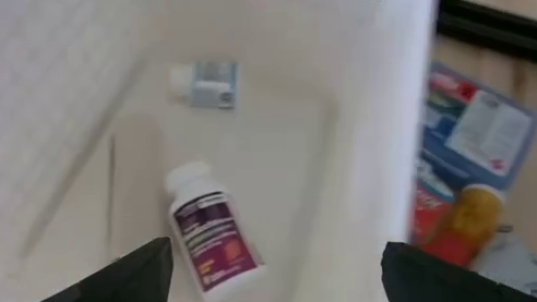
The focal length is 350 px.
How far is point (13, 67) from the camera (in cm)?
27.6
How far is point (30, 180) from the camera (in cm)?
33.1
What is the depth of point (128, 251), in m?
0.362
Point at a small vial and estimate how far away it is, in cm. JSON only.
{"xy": [204, 83], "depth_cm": 43.2}
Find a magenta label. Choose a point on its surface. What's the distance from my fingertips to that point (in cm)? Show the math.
Where the fingertips would meet: pixel (278, 253), depth ≈ 11.0 cm
Magenta label: pixel (212, 232), depth ≈ 30.6 cm
Ahead = object depth - fingertip depth = 30.6 - 11.0 = 19.6 cm
Right of the fingertips ≈ -3.9 cm
Down from the fingertips ≈ 1.6 cm
Distance = √(ahead² + right² + down²) = √(19.6² + (-3.9)² + 1.6²) = 20.0 cm
